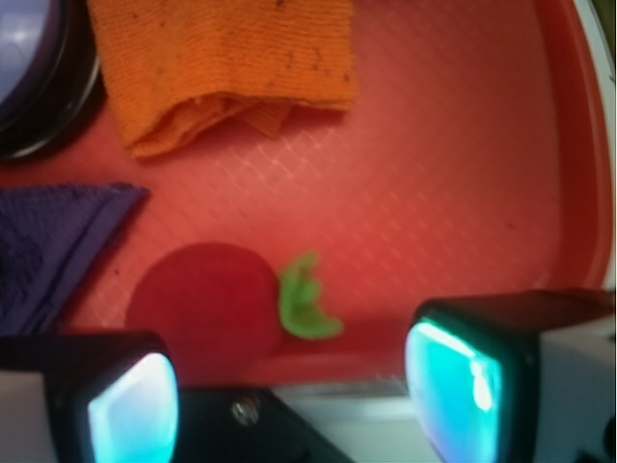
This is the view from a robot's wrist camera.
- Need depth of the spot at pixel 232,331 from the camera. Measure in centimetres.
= 9.0
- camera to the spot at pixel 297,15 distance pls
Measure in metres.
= 0.102
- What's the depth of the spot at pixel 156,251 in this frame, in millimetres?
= 125
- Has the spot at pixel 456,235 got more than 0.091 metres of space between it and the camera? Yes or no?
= yes
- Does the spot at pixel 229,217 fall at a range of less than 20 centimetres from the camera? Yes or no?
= yes
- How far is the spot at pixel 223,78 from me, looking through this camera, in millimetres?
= 92
